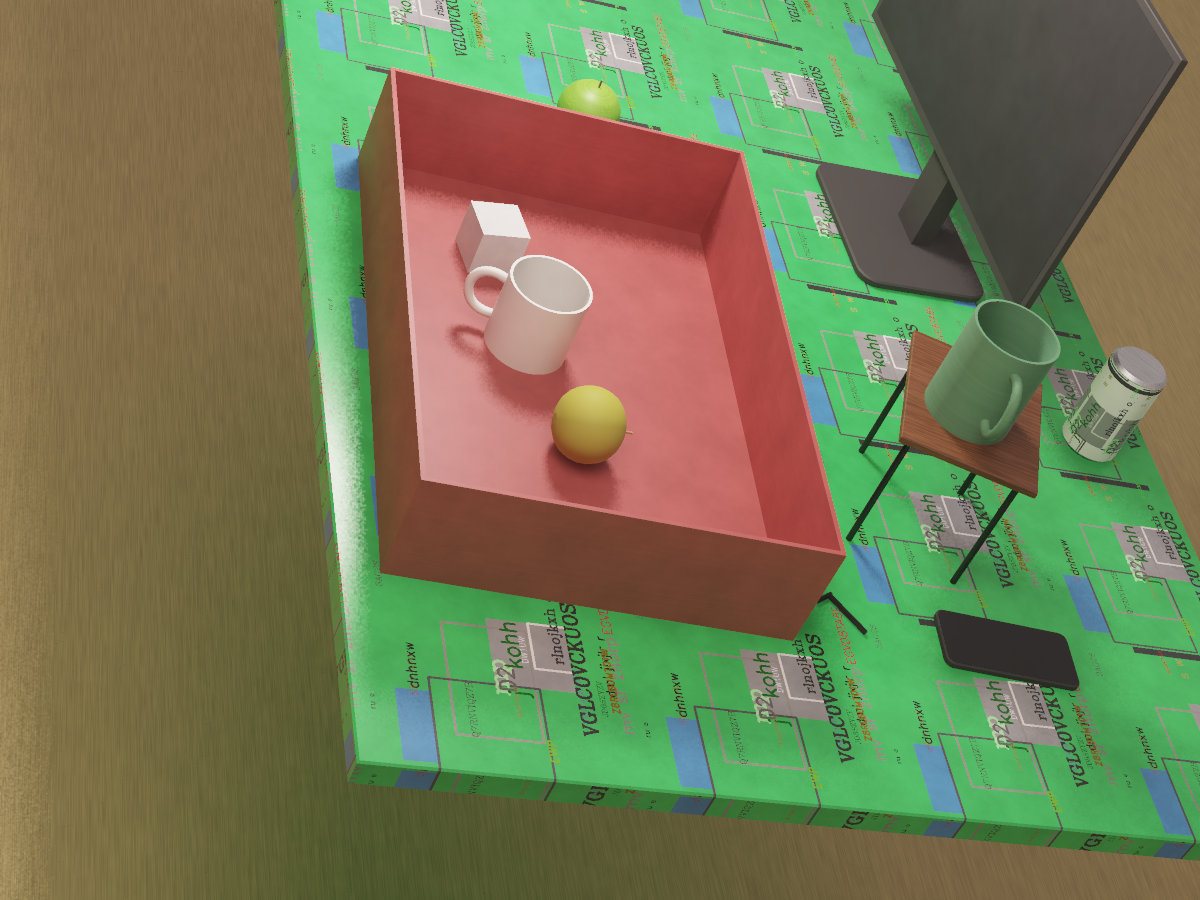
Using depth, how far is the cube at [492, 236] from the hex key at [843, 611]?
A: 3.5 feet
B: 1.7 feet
B
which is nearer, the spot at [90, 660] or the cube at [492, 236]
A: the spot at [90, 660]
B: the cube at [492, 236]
B
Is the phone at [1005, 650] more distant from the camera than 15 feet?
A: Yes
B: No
B
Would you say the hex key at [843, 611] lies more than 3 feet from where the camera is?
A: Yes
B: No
A
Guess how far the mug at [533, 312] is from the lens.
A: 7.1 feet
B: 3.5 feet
A
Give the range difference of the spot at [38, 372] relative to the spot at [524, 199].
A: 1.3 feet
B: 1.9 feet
B
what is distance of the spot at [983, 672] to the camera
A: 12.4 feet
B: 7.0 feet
B
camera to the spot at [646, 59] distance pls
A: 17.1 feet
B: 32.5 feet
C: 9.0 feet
C
